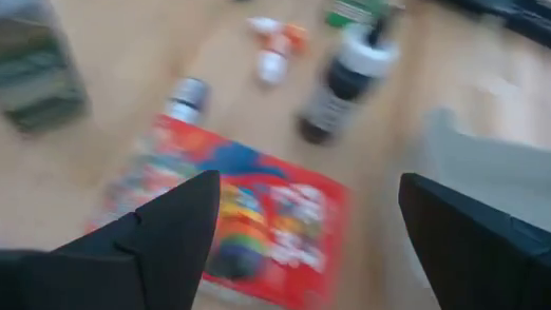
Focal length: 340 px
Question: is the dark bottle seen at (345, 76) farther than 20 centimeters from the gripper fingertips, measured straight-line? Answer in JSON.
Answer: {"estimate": false}

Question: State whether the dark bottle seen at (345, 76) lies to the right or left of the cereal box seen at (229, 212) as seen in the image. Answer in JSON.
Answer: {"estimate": "right"}

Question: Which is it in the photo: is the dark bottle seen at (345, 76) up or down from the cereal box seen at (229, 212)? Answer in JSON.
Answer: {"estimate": "up"}

